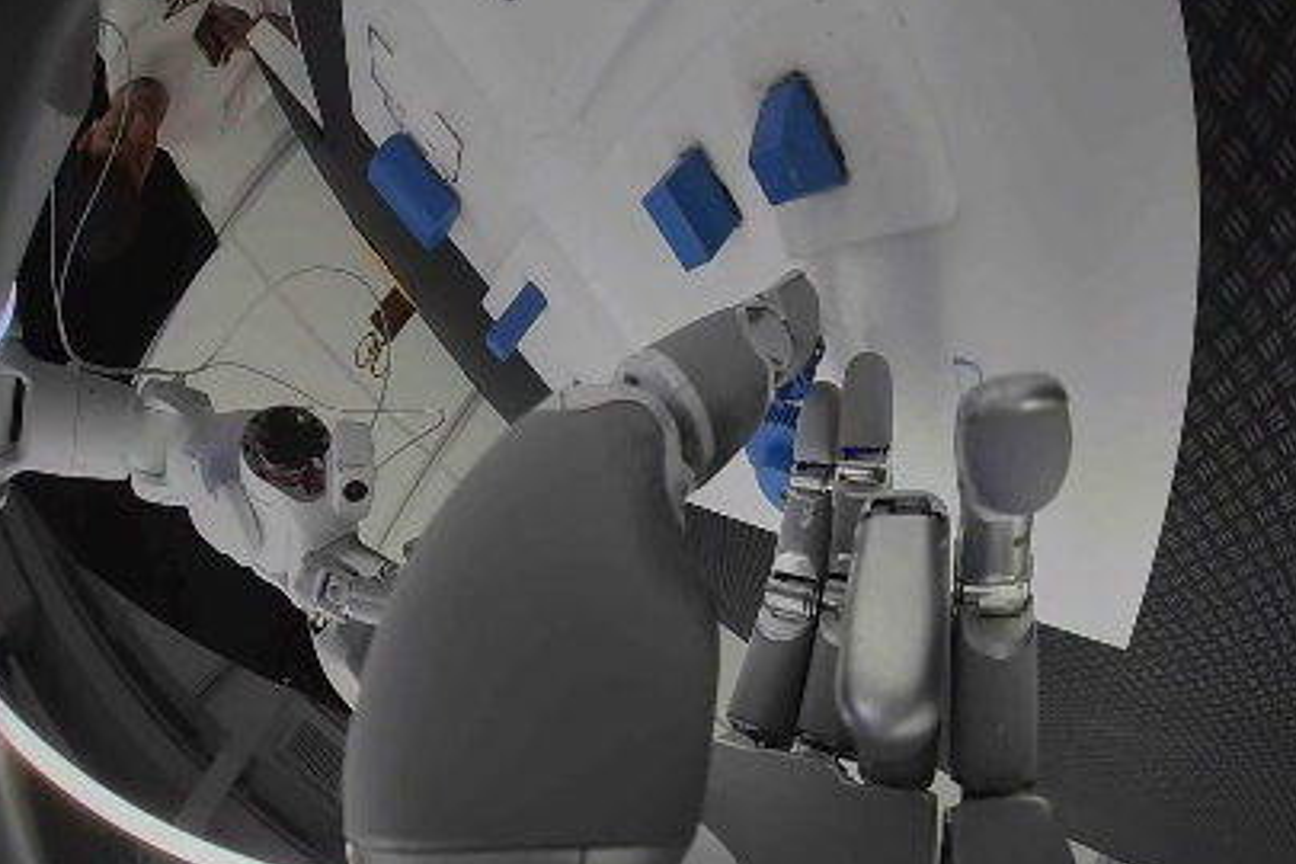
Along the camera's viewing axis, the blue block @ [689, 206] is 10.4 centimeters out.
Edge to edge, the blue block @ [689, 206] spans 2.0 centimeters.
